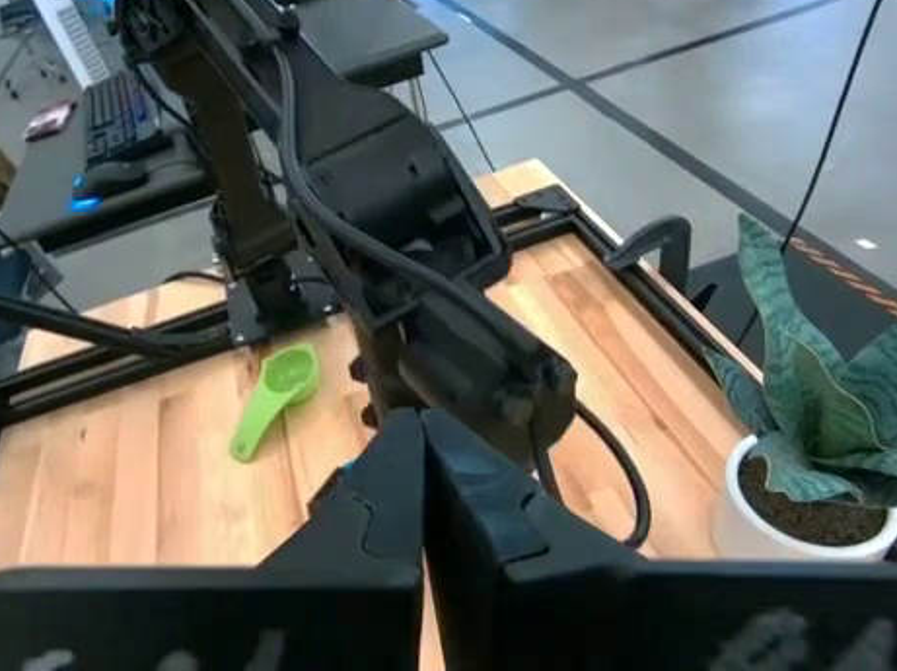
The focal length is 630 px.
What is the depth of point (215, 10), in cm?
34.8
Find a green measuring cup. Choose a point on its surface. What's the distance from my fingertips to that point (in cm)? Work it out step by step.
Where the fingertips would meet: at (424, 433), depth ≈ 10.9 cm
Green measuring cup: at (292, 368), depth ≈ 66.6 cm
Ahead = object depth - fingertip depth = 66.6 - 10.9 = 55.7 cm
Right of the fingertips ≈ -8.4 cm
Down from the fingertips ≈ 2.7 cm
Distance = sqrt(ahead^2 + right^2 + down^2) = sqrt(55.7^2 + (-8.4)^2 + 2.7^2) = 56.4 cm
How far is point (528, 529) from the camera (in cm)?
6.5
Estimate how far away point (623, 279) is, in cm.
67.5
